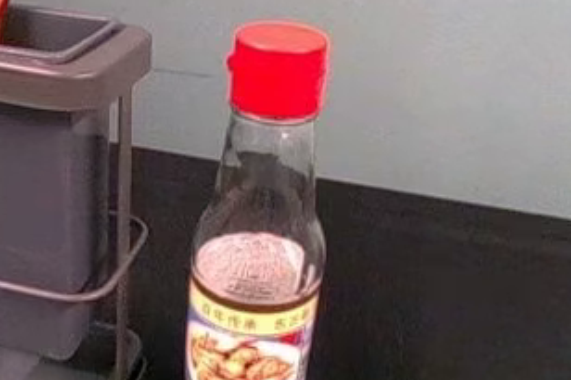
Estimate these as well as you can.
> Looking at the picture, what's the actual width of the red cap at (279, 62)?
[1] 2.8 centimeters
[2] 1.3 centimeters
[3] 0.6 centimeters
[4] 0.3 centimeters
1
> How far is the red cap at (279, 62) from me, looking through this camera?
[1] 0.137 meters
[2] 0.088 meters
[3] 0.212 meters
3
